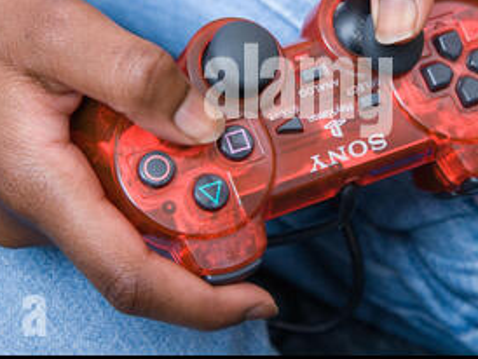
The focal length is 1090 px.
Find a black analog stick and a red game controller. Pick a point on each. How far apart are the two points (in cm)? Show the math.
Black analog stick: at (365, 37), depth ~ 35.3 cm
Red game controller: at (316, 124), depth ~ 34.9 cm
Gap in the image plane ~ 3.2 cm
Depth gap = 35.3 - 34.9 = 0.4 cm
Distance = sqrt(gap in the image plane**2 + depth gap**2) = sqrt(3.2**2 + 0.4**2) = 3.2 cm
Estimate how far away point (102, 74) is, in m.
0.317
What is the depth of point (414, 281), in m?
0.419
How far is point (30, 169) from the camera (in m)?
0.328
